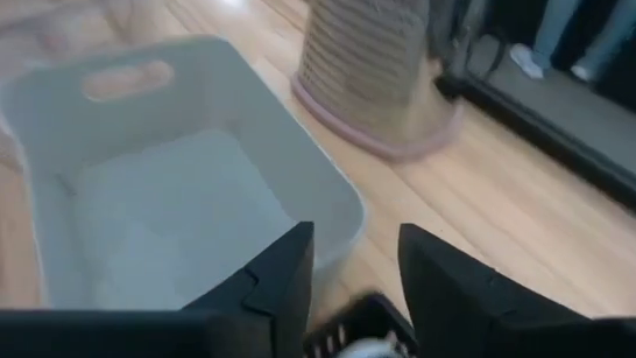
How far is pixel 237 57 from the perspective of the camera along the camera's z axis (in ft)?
0.838

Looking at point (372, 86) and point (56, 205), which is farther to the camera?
point (372, 86)

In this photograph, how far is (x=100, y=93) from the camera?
0.855ft

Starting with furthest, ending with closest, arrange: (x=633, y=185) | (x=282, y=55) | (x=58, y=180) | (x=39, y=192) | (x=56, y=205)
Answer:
1. (x=282, y=55)
2. (x=633, y=185)
3. (x=58, y=180)
4. (x=56, y=205)
5. (x=39, y=192)

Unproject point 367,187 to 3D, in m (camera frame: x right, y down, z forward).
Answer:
(0.038, 0.006, 0.289)

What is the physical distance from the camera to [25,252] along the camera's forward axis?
233 millimetres

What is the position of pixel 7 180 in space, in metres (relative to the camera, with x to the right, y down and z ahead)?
(-0.218, 0.001, 0.269)

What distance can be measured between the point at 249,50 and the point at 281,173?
0.702 feet

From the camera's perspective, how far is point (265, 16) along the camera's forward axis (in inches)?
18.23

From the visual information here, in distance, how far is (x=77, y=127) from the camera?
10.10 inches

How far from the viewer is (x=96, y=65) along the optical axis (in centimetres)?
24.0

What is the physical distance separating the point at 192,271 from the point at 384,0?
213mm

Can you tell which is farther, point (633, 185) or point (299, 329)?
point (633, 185)

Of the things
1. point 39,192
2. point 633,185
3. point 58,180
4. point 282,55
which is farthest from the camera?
point 282,55

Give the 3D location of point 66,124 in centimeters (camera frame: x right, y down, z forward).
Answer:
(-16.6, -3.6, 25.2)

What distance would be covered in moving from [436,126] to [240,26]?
26.5 centimetres

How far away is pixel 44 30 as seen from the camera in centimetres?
40.6

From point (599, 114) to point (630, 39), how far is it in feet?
1.117

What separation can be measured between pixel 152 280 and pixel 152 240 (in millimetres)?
28

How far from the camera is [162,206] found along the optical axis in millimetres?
259

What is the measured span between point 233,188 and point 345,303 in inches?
4.44

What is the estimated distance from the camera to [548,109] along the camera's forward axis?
67.85 inches
